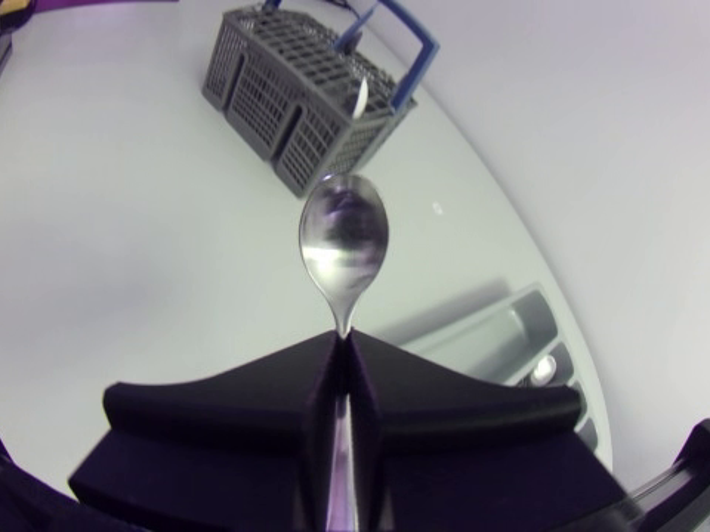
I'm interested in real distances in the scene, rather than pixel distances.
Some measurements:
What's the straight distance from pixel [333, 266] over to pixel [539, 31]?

73.1 cm

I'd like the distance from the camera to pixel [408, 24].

25.5 cm

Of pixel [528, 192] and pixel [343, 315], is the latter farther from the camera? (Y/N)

N

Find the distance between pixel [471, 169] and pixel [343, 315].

61.4 cm

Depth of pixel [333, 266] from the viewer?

9.6 cm

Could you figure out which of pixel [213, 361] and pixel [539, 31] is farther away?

pixel [539, 31]

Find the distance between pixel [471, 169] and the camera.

62.6 cm

